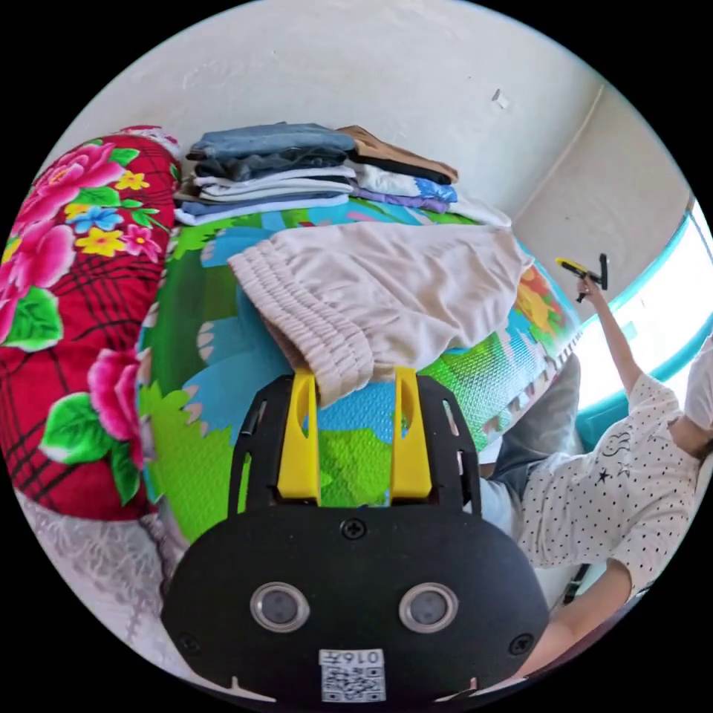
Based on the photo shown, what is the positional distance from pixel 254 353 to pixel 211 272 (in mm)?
174

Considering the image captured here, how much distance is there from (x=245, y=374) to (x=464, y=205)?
1024 mm

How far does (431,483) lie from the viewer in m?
0.06

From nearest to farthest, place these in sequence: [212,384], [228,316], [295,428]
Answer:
[295,428] < [212,384] < [228,316]

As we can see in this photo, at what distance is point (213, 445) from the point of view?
0.544 feet

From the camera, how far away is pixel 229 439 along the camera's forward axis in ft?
0.57

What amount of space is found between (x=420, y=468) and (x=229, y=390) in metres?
0.20

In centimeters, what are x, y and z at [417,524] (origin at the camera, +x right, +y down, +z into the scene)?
(1.6, 4.4, 4.6)

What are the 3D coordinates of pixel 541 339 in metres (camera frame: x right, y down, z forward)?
(0.491, -0.064, 0.430)

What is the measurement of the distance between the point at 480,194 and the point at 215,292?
1672 millimetres

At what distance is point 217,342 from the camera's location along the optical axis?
21.4 cm

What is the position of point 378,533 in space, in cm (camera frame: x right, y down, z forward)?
(0.5, 4.5, 4.4)

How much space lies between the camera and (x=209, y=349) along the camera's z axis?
207mm

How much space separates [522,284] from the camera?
21.20 inches

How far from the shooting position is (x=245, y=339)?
0.748 ft

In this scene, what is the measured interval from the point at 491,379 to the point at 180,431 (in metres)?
0.44

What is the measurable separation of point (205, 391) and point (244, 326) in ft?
0.30

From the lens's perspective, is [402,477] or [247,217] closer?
[402,477]

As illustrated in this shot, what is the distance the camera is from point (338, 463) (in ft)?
0.66

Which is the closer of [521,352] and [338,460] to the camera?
[338,460]

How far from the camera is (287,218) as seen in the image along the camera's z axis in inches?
15.21

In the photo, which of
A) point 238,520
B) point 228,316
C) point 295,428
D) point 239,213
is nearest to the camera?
point 238,520

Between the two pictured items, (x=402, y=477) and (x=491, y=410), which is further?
(x=491, y=410)
